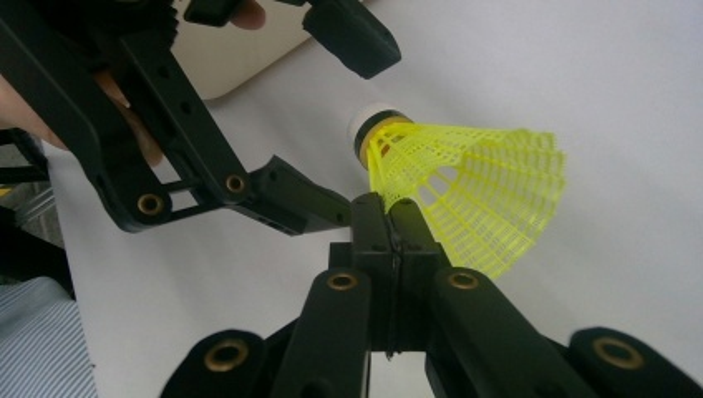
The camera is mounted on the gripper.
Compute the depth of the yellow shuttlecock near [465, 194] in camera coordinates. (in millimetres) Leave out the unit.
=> 155
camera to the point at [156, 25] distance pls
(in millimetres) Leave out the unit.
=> 101
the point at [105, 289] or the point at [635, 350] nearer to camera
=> point at [635, 350]
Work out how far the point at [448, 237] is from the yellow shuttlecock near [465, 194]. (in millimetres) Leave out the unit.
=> 20
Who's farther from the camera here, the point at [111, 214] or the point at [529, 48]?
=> point at [529, 48]
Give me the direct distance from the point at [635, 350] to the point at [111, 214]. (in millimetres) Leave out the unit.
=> 113
